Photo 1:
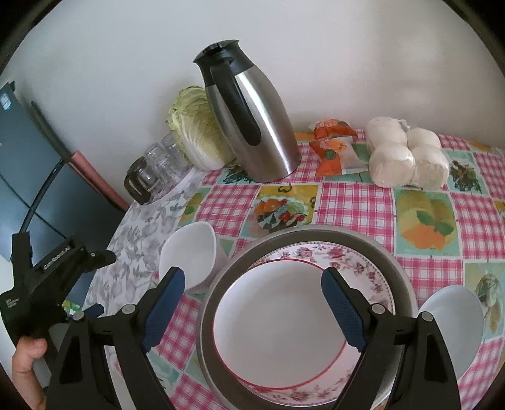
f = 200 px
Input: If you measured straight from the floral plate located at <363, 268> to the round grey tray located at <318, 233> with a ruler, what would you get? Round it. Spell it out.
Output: Seven centimetres
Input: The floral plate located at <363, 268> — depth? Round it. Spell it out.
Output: Eighteen centimetres
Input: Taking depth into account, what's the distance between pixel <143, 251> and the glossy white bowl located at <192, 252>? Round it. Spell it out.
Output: Eighteen centimetres
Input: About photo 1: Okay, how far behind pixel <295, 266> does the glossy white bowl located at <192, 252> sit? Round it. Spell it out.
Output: Seventeen centimetres
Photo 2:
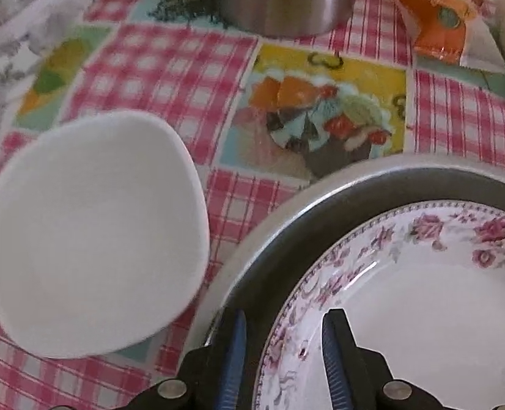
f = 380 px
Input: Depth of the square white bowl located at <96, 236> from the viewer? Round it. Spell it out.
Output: Twenty-one centimetres
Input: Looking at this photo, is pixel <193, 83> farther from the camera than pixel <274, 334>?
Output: Yes
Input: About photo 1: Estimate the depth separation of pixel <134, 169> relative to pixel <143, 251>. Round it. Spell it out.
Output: Nine centimetres
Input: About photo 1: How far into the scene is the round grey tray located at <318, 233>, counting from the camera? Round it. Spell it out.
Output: Twenty-two centimetres
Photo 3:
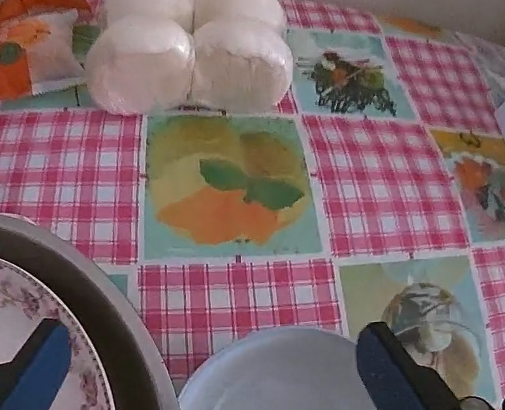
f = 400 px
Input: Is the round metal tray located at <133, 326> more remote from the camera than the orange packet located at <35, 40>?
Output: No
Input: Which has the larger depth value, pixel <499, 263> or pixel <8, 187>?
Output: Pixel <499, 263>
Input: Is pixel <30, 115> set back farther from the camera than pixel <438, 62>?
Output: No
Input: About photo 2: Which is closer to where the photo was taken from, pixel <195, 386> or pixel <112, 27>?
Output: Pixel <195, 386>
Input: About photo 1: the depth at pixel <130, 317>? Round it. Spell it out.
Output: Six centimetres
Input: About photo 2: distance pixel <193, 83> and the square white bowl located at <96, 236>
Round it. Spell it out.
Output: Thirteen centimetres
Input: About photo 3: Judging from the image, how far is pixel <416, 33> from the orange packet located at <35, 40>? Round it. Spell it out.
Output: Forty-one centimetres
